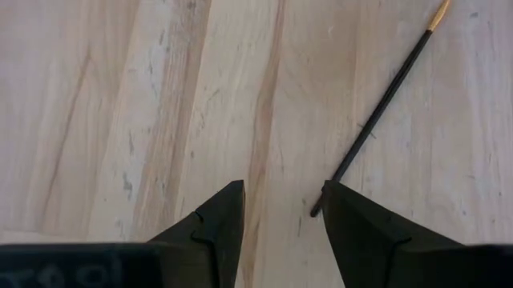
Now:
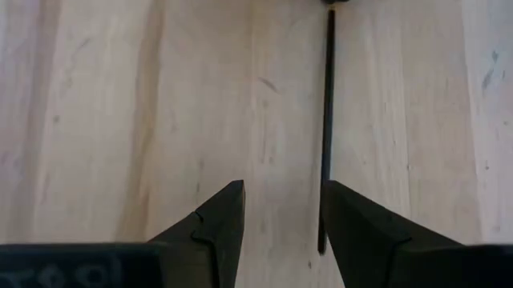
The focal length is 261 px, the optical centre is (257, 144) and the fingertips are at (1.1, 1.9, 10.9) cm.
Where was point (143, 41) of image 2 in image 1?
[260, 92]
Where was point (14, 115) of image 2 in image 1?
[164, 149]
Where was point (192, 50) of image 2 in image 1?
[300, 99]
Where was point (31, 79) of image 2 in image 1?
[177, 121]
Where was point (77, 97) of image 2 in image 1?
[208, 136]
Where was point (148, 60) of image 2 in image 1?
[264, 107]
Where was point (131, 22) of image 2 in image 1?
[251, 76]
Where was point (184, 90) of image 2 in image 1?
[292, 133]
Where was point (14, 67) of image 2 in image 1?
[165, 112]
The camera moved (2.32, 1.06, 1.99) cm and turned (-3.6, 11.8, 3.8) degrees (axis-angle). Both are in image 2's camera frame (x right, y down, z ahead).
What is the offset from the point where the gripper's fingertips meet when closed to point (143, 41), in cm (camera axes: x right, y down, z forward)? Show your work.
Match in image 1: (260, 92)
Lens distortion: small
Without the rotation = (260, 92) rotated by (3.6, -11.8, -3.8) degrees = (201, 75)
Parallax in x = 201 - 143 = 58 px
Pixels from centre = 201 - 257 = -56 px
Depth = (focal length × move right - pixels from centre × move ahead) / parallax = (261 × 2.32 - (-56) × 1.99) / 58 = (605.52 - (-111.44)) / 58 = 716.96 / 58 = 12.4 cm
Right of the camera = (x - centre x) × depth / focal length = (143 - 257) × 12.4 / 261 = -5.4 cm
Down from the camera = (y - centre y) × depth / focal length = (41 - 144) × 12.4 / 261 = -4.9 cm
From the fingertips = (right, down, depth) - fingertips = (-5.4, -4.9, 12.4) - (1.1, 1.9, 10.9) = (-6.5, -6.8, 1.5) cm
Between the fingers? no
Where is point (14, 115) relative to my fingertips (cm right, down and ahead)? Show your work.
Match in image 1: (164, 149)
Lens distortion: small
Without the rotation = (164, 149) rotated by (3.6, -11.8, -3.8) degrees = (98, 141)
Parallax in x = 98 - 14 = 84 px
Pixels from centre = 98 - 257 = -159 px
Depth = (focal length × move right - pixels from centre × move ahead) / parallax = (261 × 2.32 - (-159) × 1.99) / 84 = (605.52 - (-316.41)) / 84 = 921.93 / 84 = 11.0 cm
Right of the camera ≈ -10.4 cm
Down from the camera ≈ -1.2 cm
From the fingertips = (right, down, depth) - fingertips = (-10.4, -1.2, 11.0) - (1.1, 1.9, 10.9) = (-11.5, -3.1, 0.1) cm
Between the fingers? no
